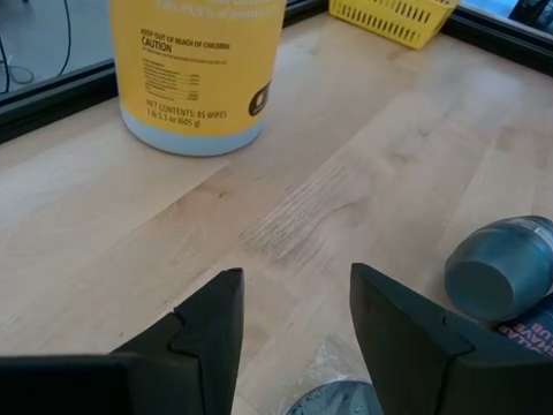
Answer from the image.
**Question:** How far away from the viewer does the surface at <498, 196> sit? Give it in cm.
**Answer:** 28.9 centimeters

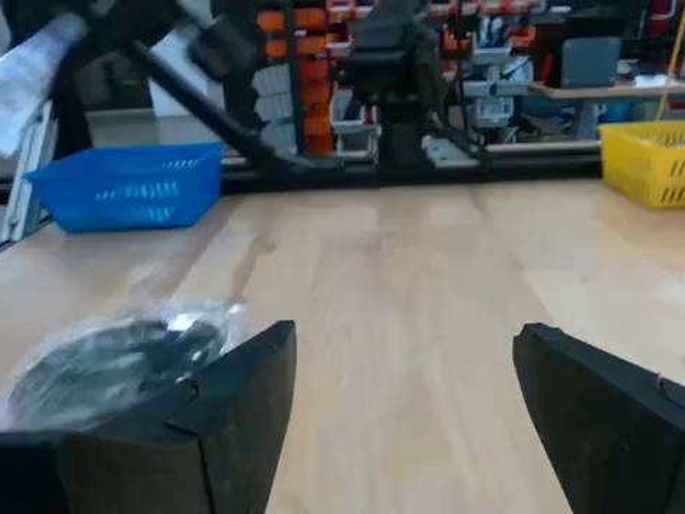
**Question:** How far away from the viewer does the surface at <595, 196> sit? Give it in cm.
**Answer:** 43.8 centimeters

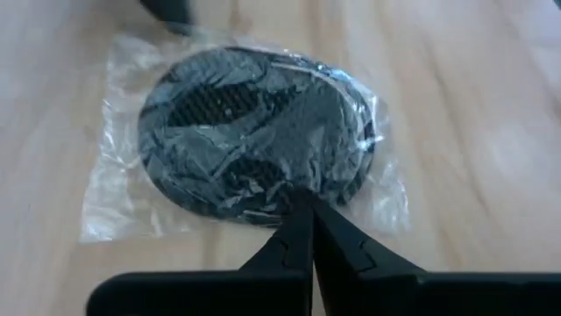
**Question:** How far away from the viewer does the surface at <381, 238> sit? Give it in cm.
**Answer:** 11.9 centimeters

